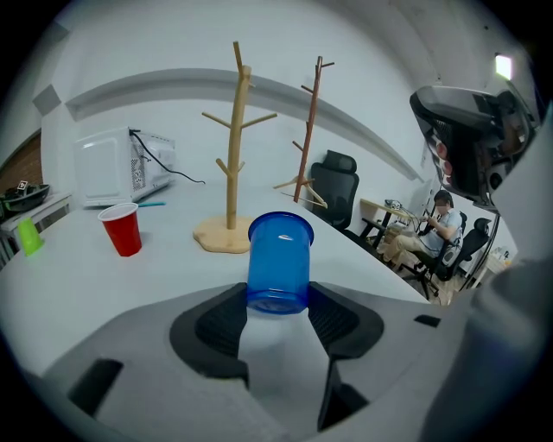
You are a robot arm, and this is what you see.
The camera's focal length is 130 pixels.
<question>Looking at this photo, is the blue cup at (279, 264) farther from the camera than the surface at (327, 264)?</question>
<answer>No</answer>
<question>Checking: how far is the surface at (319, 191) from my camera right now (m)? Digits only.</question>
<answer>1.109</answer>
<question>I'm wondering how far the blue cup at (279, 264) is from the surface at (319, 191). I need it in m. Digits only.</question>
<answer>1.122</answer>
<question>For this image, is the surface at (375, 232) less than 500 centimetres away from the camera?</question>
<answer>Yes</answer>
